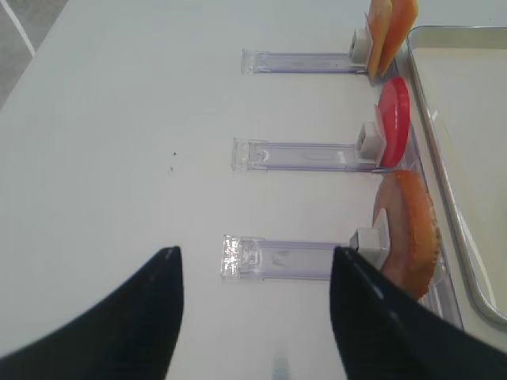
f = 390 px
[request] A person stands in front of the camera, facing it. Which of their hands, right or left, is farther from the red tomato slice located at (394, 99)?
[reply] right
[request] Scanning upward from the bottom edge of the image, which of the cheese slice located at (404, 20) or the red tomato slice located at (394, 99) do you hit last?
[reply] the cheese slice
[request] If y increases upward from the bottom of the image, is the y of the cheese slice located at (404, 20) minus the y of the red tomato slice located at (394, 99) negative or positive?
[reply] positive
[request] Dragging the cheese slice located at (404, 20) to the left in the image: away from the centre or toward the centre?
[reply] toward the centre
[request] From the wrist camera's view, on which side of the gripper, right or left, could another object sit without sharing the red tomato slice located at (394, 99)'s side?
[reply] left
